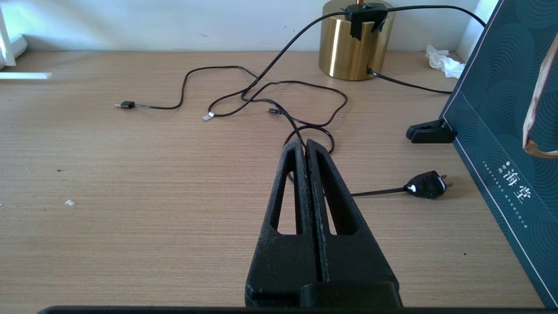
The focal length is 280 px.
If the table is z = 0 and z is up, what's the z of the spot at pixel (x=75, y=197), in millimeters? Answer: 0
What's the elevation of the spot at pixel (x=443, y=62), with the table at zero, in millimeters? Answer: 21
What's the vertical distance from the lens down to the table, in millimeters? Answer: 288
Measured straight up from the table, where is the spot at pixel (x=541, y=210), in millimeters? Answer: 54
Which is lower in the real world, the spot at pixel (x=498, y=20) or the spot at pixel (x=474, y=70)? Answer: spot at pixel (x=474, y=70)
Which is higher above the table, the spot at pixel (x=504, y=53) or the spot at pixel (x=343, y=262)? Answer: spot at pixel (x=343, y=262)
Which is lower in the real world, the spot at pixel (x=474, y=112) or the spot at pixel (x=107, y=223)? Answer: spot at pixel (x=107, y=223)
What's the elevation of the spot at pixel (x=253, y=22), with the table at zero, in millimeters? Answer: 56
